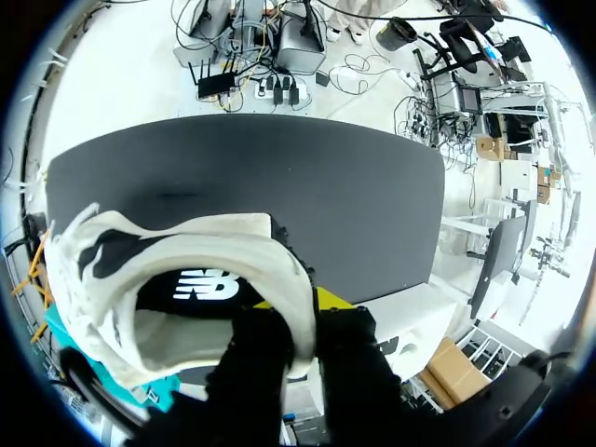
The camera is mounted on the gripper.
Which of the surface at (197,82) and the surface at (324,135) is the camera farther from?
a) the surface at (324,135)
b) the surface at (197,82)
b
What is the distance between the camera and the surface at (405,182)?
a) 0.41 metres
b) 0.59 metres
a
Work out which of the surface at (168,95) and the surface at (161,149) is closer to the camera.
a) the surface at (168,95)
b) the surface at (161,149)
b
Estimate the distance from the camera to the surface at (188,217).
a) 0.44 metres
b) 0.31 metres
b
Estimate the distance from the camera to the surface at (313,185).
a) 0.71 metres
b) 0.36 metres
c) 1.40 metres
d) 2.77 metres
b
